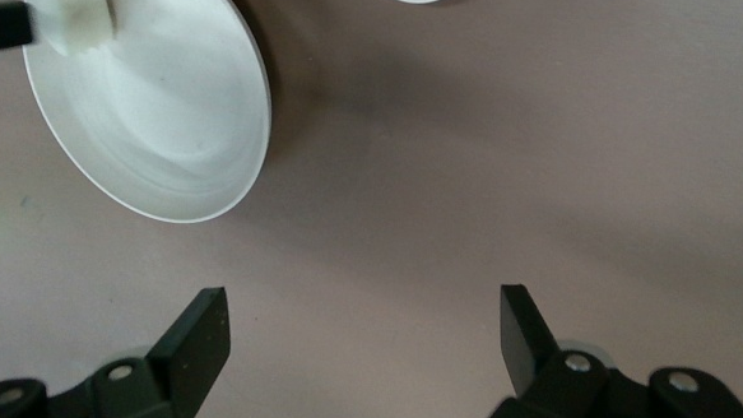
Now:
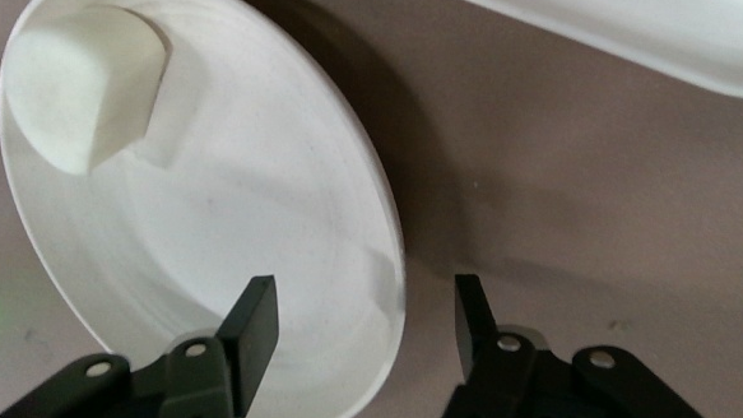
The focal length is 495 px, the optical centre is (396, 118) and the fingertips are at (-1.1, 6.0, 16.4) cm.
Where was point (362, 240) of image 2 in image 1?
[251, 95]
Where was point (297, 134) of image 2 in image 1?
[212, 32]
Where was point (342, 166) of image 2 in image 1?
[239, 51]
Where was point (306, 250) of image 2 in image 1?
[220, 106]
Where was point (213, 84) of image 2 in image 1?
[159, 3]
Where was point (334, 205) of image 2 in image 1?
[236, 76]
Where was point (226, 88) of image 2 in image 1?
[167, 5]
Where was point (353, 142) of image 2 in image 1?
[240, 31]
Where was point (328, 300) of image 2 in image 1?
[233, 136]
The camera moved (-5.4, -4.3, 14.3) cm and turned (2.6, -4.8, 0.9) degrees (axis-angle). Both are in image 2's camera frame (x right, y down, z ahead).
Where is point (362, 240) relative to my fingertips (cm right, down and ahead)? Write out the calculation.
In image 1: (251, 95)
Lens distortion: small
Corrected for the turn = (251, 95) rotated by (-2.6, 4.8, -0.9) degrees = (295, 120)
Parallax in y = 120 - 240 = -120 px
Pixels from centre = 120 - 118 = 2 px
Depth = (focal length × move down - pixels from centre × move ahead) / parallax = (495 × (-4.3) - 2 × 14.3) / (-120) = (-2128.5 - 28.6) / (-120) = -2157.1 / (-120) = 18.0 cm
Right of the camera = (x - centre x) × depth / focal length = (362 - 396) × 18.0 / 495 = -1.2 cm
Down from the camera = (y - centre y) × depth / focal length = (240 - 118) × 18.0 / 495 = 4.4 cm
Offset = (right, down, depth) - fingertips = (-1.2, 4.4, 18.0) - (-1.1, 6.0, 16.4) = (-0.1, -1.6, 1.6) cm
Would the fingertips close on that exact spot? no
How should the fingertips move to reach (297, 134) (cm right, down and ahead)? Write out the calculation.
In image 1: (212, 32)
Lens distortion: small
Corrected for the turn = (212, 32) rotated by (-2.6, 4.8, -0.9) degrees = (258, 59)
Parallax in y = 59 - 134 = -75 px
Pixels from centre = 59 - 118 = -59 px
Depth = (focal length × move down - pixels from centre × move ahead) / parallax = (495 × (-4.3) - (-59) × 14.3) / (-75) = (-2128.5 - (-843.7)) / (-75) = -1284.8 / (-75) = 17.1 cm
Right of the camera = (x - centre x) × depth / focal length = (297 - 396) × 17.1 / 495 = -3.4 cm
Down from the camera = (y - centre y) × depth / focal length = (134 - 118) × 17.1 / 495 = 0.6 cm
Offset = (right, down, depth) - fingertips = (-3.4, 0.6, 17.1) - (-1.1, 6.0, 16.4) = (-2.3, -5.4, 0.7) cm
Would the fingertips close on that exact spot? no
